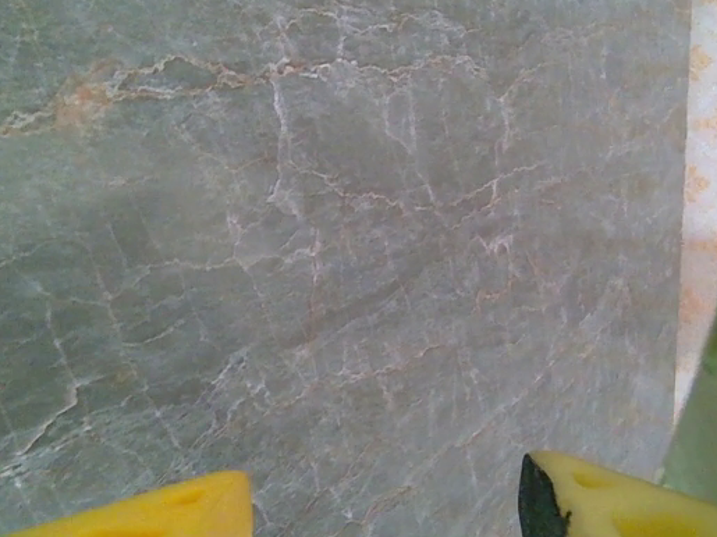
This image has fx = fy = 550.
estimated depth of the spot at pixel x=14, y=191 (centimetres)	13.1
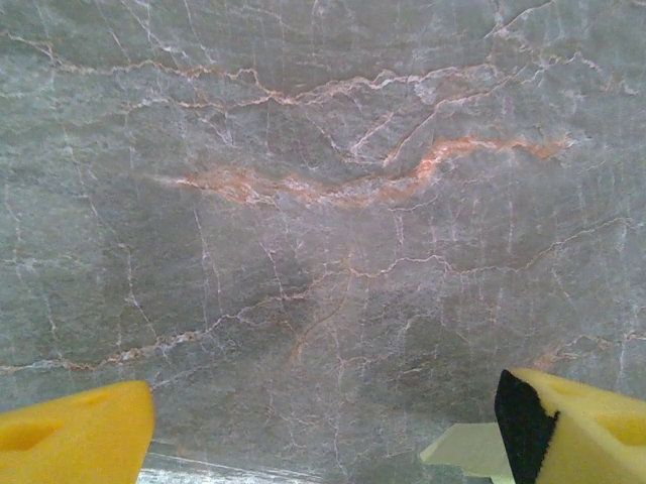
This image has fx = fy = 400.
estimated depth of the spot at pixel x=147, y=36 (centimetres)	11.4
